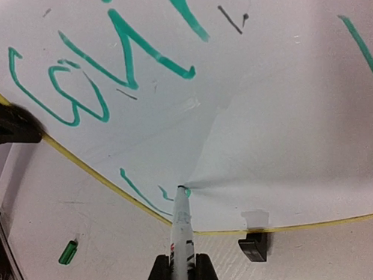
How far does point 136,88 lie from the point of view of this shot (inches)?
3.4 in
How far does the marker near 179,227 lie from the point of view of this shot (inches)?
4.3 in
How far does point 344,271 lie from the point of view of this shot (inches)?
6.0 in
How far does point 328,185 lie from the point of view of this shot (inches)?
4.7 in
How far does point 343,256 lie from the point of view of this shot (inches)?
6.2 in
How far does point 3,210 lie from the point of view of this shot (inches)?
19.1 in
